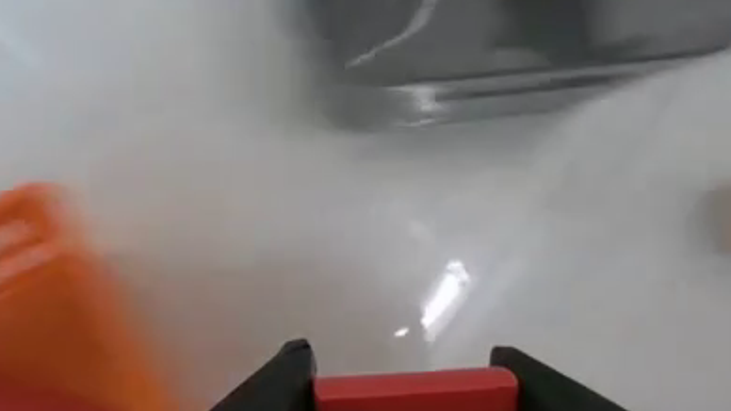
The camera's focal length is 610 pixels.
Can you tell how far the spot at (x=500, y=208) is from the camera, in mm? 246 millimetres from the camera.
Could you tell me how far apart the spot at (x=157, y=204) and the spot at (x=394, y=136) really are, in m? roughly 0.095 metres
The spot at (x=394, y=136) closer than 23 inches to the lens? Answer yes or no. yes
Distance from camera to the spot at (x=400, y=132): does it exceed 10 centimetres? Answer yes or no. yes
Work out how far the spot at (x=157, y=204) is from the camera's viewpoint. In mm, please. The spot at (x=157, y=204) sits about 231 millimetres away.
